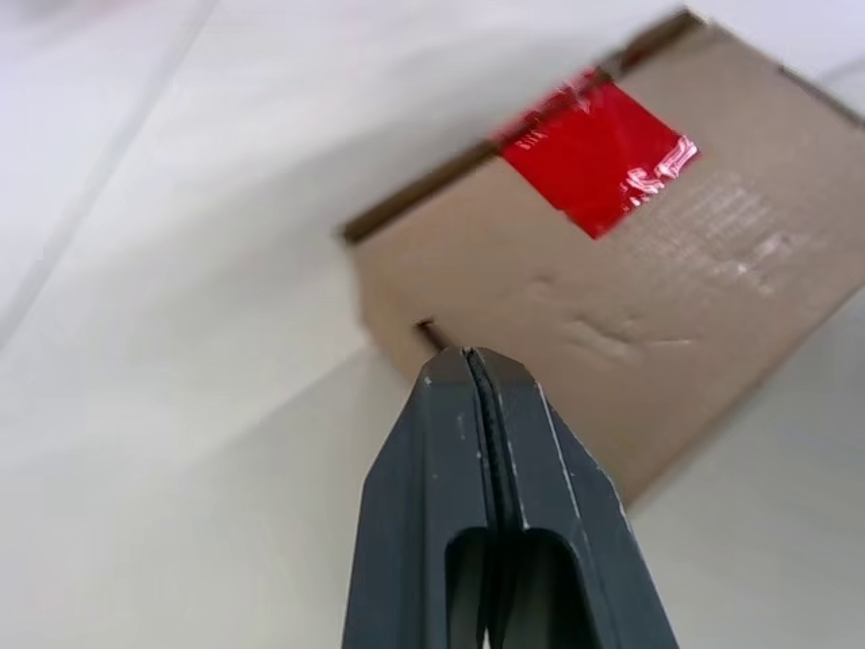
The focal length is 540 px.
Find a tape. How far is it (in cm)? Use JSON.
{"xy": [595, 148], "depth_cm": 14.2}
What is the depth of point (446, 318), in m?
0.12
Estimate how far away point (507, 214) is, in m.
0.14
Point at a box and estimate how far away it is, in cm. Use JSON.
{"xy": [637, 296], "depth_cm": 12.2}
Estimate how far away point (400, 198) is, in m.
0.14
